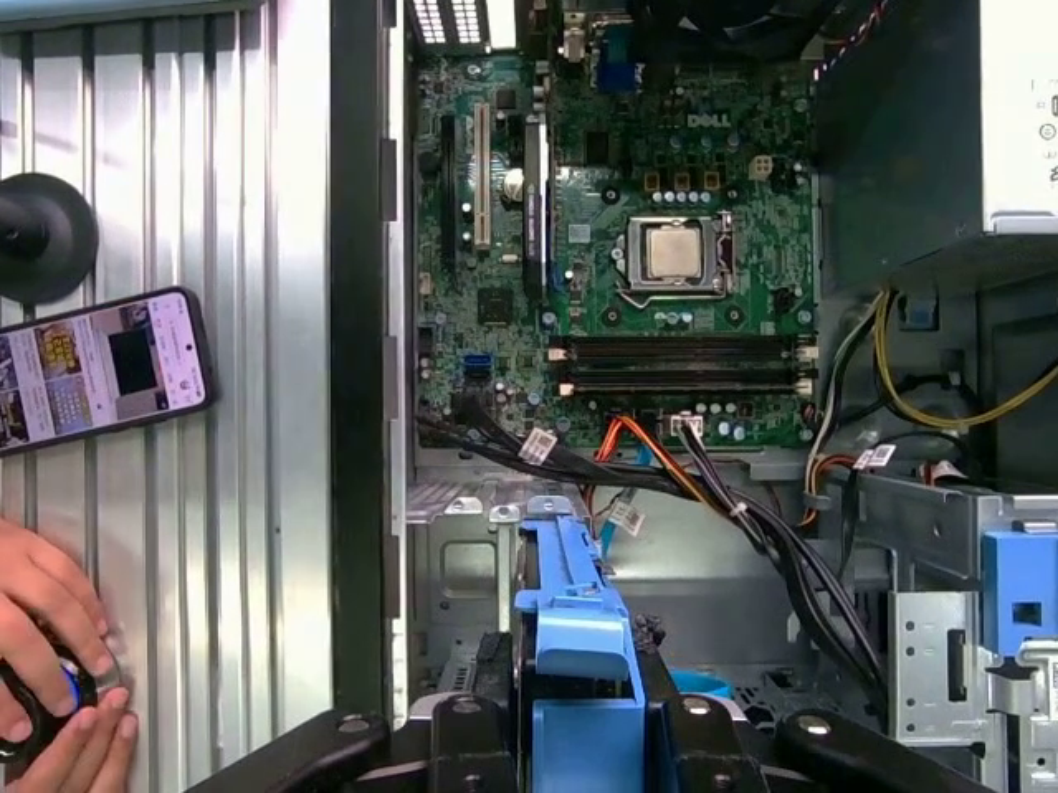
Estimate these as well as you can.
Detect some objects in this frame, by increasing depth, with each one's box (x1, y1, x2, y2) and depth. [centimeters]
- computer power supply: [817, 0, 1058, 291]; 28.7 cm
- silver CPU processor: [617, 215, 732, 302]; 39.5 cm
- green motherboard: [415, 56, 815, 448]; 39.8 cm
- smartphone: [0, 287, 215, 456]; 40.5 cm
- black round stand: [0, 173, 99, 304]; 40.9 cm

